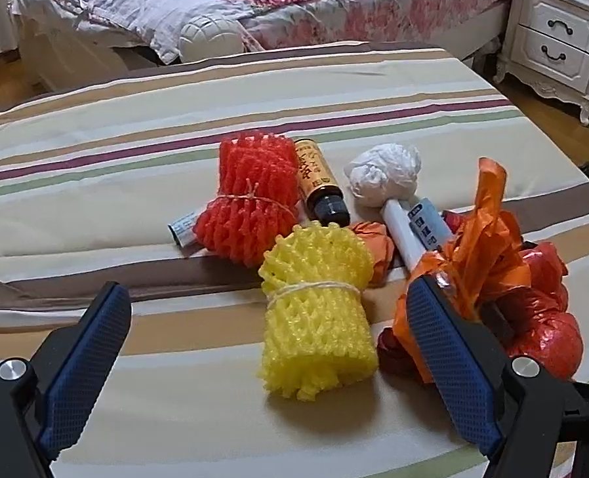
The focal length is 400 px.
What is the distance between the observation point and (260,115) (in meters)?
0.327

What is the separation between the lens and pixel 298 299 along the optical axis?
164 millimetres

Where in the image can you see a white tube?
[403, 232]

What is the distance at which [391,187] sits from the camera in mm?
231

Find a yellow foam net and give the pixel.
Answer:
(317,321)

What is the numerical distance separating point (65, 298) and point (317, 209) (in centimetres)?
15.7

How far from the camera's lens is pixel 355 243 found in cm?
18.5

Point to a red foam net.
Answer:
[252,199]

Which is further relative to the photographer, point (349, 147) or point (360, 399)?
point (349, 147)

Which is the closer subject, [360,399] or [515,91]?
[360,399]

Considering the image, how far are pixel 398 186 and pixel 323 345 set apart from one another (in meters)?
0.116

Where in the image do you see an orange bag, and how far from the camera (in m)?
(479, 250), 0.150 m

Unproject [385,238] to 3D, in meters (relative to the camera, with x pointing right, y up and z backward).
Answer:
(0.051, 0.000, -0.222)

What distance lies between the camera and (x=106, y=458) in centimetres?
15.0

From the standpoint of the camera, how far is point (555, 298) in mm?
170

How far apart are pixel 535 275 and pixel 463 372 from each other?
118mm

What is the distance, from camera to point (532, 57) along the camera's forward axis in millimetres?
1459

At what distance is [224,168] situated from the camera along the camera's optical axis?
20.1 centimetres

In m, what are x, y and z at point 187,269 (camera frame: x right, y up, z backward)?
(-0.060, -0.018, -0.223)

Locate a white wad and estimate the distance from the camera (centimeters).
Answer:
(384, 164), 23.2 centimeters

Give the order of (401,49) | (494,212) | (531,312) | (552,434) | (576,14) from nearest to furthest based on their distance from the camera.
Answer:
(552,434), (494,212), (531,312), (401,49), (576,14)

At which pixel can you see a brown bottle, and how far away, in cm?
(321, 185), 23.7 cm

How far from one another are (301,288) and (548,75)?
1.884 metres
